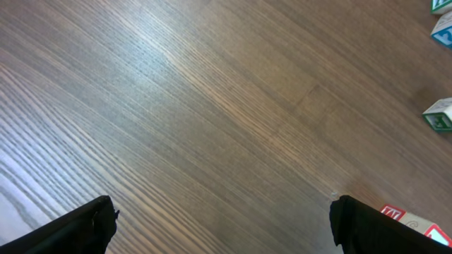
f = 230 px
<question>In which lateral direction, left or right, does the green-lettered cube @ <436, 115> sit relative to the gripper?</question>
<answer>The green-lettered cube @ <436, 115>? right.</answer>
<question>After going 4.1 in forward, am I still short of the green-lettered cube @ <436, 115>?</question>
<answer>Yes</answer>
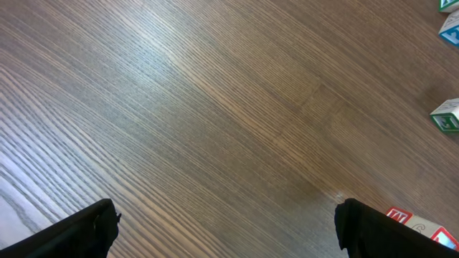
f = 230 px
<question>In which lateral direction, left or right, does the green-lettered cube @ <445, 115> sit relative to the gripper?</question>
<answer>The green-lettered cube @ <445, 115>? right.</answer>
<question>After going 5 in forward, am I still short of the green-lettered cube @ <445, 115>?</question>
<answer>Yes</answer>
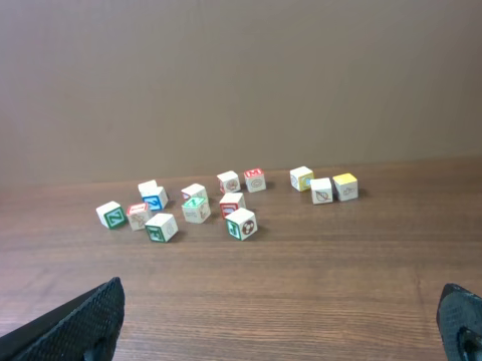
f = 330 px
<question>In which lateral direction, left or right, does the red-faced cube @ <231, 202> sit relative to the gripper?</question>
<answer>The red-faced cube @ <231, 202>? left.</answer>
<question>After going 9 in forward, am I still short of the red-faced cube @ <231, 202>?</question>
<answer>Yes</answer>
